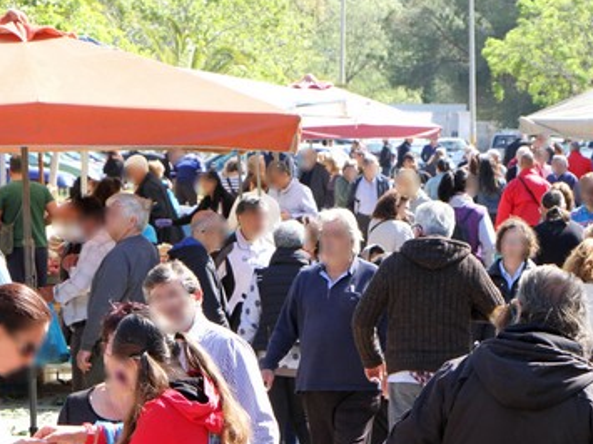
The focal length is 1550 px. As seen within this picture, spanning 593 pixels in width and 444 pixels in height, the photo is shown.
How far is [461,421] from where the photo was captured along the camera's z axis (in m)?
4.82

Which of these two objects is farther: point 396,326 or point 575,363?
point 396,326

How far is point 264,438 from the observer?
18.9 feet

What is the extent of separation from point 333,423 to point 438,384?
413 cm

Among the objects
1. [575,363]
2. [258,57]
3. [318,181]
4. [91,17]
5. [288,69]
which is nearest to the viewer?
[575,363]

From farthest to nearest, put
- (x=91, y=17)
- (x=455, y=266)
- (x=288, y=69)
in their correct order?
1. (x=288, y=69)
2. (x=91, y=17)
3. (x=455, y=266)

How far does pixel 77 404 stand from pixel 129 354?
0.94 metres

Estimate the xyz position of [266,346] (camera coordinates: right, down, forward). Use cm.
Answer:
(-19, 80, 999)

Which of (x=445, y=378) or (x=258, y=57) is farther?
(x=258, y=57)

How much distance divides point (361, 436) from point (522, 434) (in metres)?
4.21

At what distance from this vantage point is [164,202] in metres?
16.5

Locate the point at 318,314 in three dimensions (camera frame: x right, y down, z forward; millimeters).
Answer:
(124, 532, 8886)

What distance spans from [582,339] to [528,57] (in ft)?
182

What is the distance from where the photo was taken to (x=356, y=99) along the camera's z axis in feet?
70.4

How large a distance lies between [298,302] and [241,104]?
1.21 metres

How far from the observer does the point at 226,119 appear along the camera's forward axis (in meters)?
8.59

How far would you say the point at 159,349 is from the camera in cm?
476

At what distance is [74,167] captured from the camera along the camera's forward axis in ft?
124

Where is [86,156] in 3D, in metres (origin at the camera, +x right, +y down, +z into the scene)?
(-2.48, -0.78, 18.54)

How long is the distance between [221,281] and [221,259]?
0.17m

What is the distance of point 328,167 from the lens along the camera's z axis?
23.4 metres

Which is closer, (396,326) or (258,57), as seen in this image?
(396,326)

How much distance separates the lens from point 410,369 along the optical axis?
8.20 m
